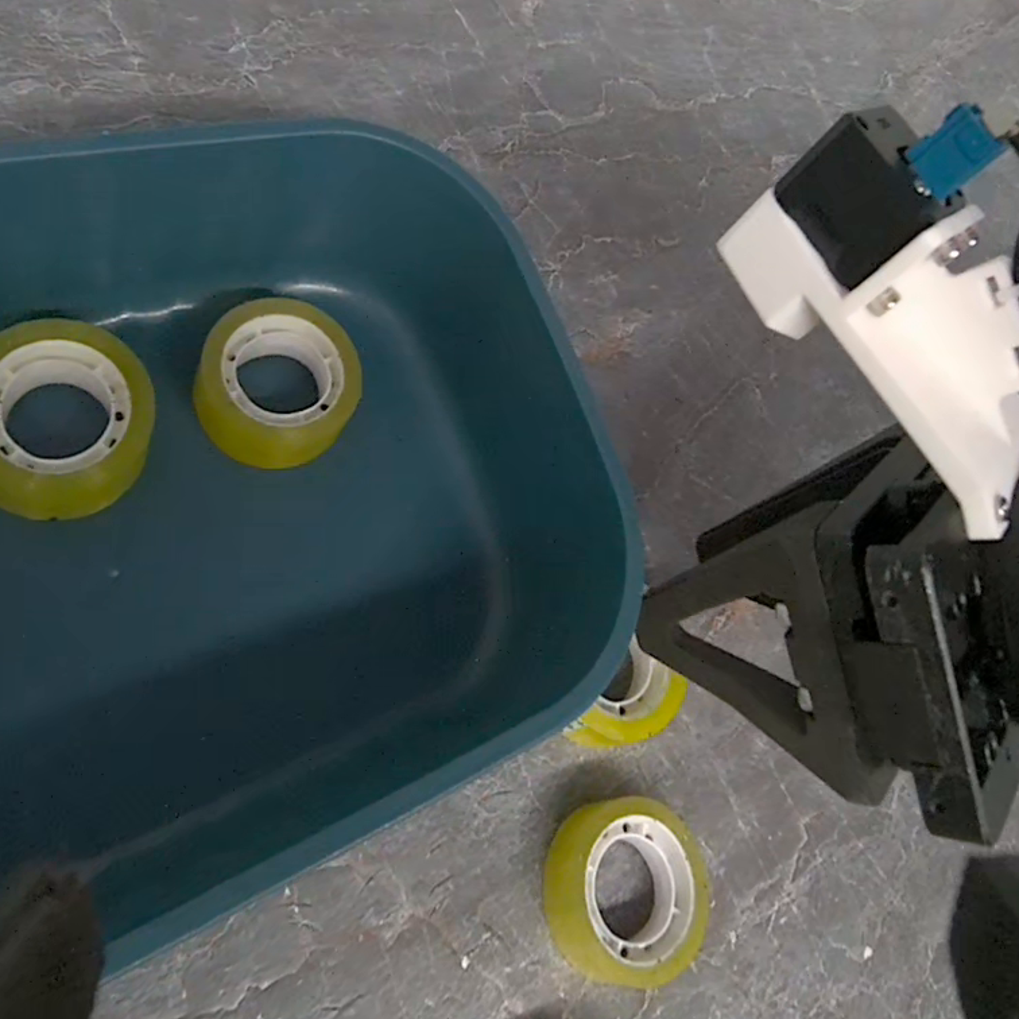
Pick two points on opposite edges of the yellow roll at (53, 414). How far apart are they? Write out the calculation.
True span: about 5.0 cm
Edges: (53, 318), (53, 518)
Apparent span = 518 - 318 = 200 px
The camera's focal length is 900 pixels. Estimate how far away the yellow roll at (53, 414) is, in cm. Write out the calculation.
Distance from the camera = focal length * true span / apparent span = 900 * 5.0 / 200 = 22.5 cm
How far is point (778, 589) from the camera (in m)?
0.23
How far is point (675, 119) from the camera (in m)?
0.42
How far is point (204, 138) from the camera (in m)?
0.23
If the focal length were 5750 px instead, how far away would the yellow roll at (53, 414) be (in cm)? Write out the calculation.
Distance from the camera = focal length * true span / apparent span = 5750 * 5.0 / 200 = 143.8 cm
